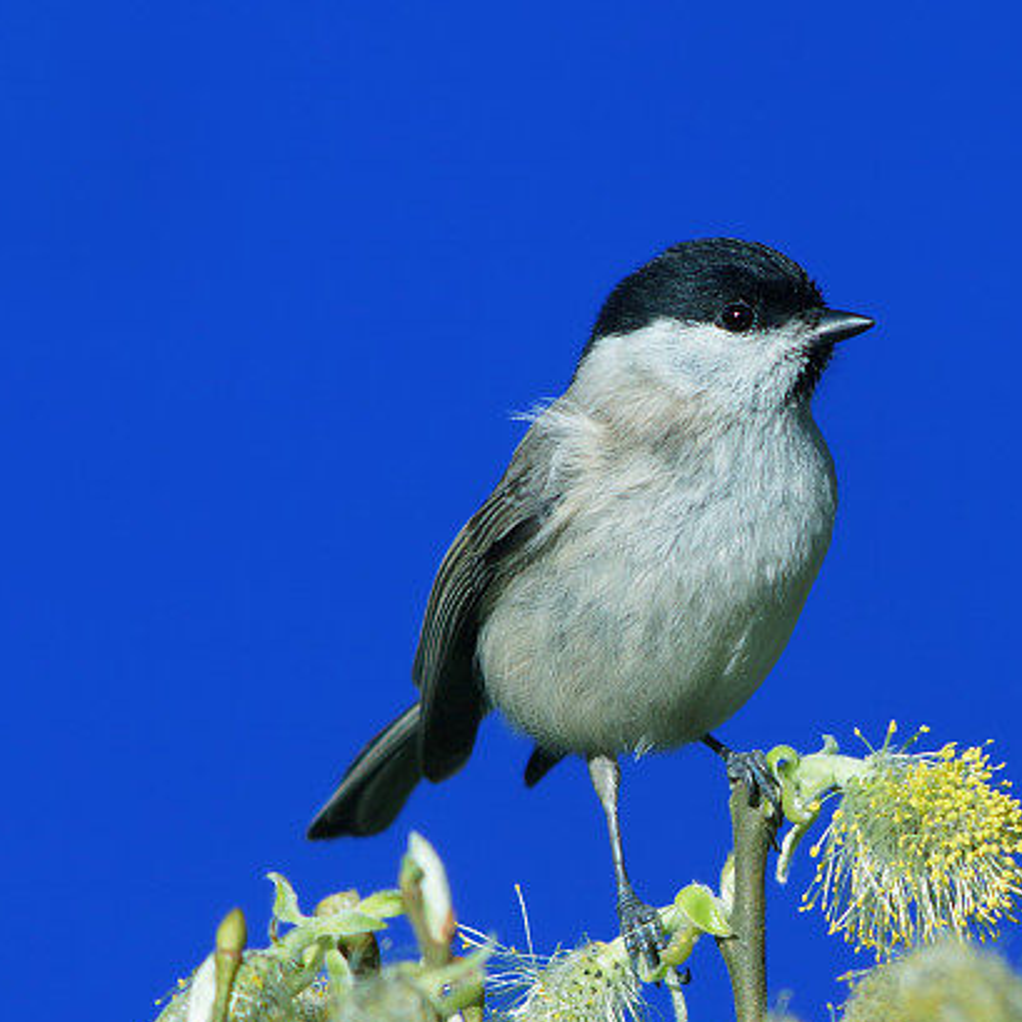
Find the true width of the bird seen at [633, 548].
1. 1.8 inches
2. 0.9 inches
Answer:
1. 1.8 inches
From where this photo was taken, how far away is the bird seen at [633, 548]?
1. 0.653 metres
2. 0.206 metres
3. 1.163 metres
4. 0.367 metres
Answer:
4. 0.367 metres
